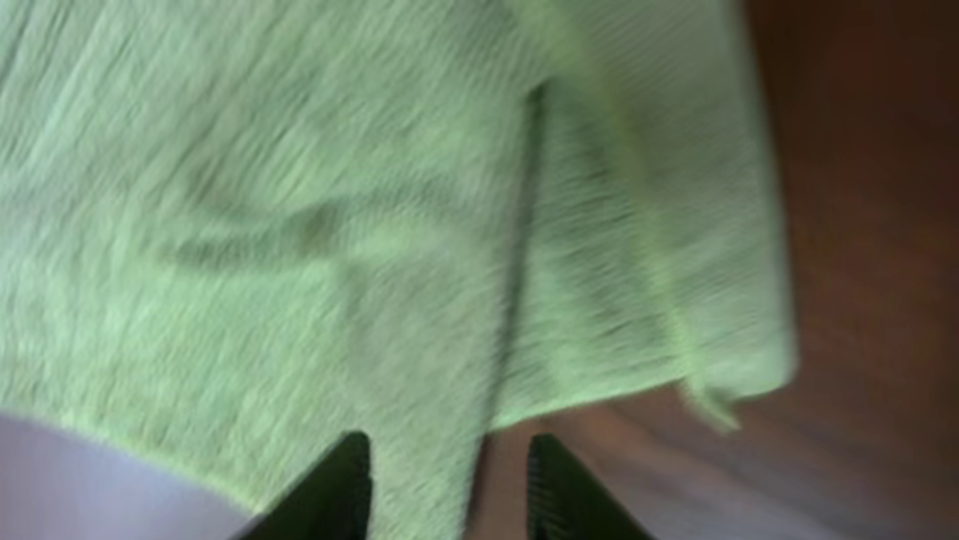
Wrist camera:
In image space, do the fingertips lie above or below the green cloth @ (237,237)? Below.
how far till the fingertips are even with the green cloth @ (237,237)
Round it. Approx. 0.08 m.
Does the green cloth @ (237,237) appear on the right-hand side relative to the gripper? No
